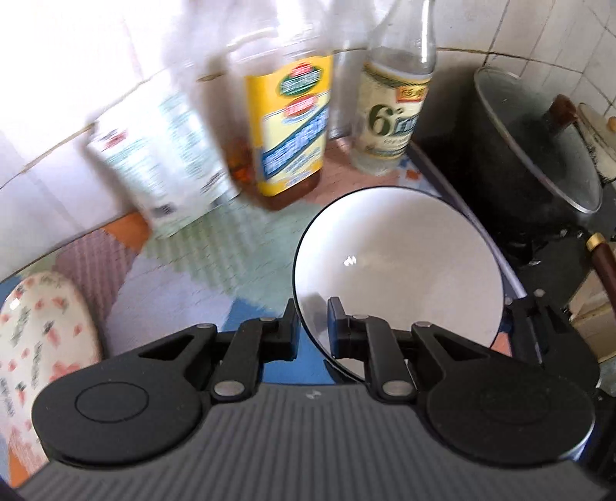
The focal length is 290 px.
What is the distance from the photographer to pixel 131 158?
0.20m

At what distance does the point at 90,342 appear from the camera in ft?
0.64

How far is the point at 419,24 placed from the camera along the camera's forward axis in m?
0.18

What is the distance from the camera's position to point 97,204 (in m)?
0.26

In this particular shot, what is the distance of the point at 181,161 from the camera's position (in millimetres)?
228

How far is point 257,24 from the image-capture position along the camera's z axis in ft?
0.52

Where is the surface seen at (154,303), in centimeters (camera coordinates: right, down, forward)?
(-15.5, 6.4, 25.0)

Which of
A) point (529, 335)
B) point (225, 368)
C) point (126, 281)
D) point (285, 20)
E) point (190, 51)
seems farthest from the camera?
point (126, 281)

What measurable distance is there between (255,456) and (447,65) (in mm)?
437

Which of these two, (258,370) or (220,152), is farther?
(220,152)

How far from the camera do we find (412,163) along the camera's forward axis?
34.8 centimetres

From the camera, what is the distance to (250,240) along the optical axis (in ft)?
0.94

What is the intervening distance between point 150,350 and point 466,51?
0.46m

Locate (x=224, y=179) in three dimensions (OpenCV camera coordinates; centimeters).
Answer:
(-8.6, -6.0, 27.6)

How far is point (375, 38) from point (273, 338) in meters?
0.26

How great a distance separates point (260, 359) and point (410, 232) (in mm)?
122

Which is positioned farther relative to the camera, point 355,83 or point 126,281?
point 355,83

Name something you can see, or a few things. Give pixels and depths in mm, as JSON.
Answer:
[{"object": "white bowl", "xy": [400, 265], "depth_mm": 168}]
